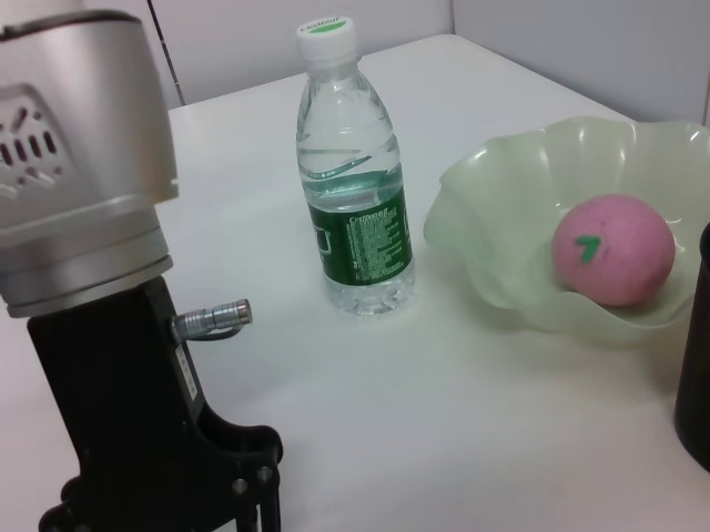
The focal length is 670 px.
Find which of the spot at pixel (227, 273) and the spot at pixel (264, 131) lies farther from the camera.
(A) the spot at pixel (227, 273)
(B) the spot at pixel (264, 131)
(B)
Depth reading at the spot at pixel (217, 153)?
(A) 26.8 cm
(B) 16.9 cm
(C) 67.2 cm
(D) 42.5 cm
(C)
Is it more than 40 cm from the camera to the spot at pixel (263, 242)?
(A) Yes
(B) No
(A)
